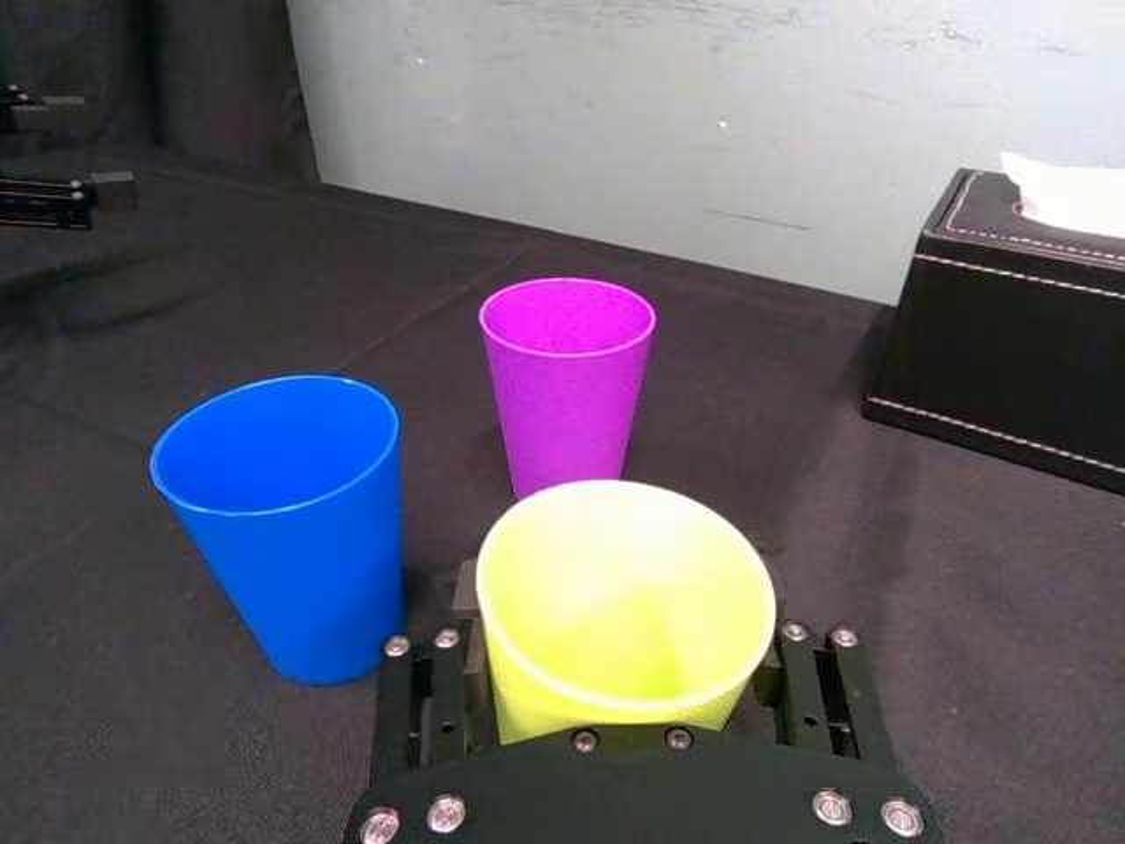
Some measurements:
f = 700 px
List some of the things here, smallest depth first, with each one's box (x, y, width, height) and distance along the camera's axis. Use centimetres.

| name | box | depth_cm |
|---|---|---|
| blue cup | [149, 376, 255, 308] | 22.5 |
| purple cup | [480, 278, 177, 220] | 22.6 |
| black tissue box | [863, 171, 262, 321] | 29.0 |

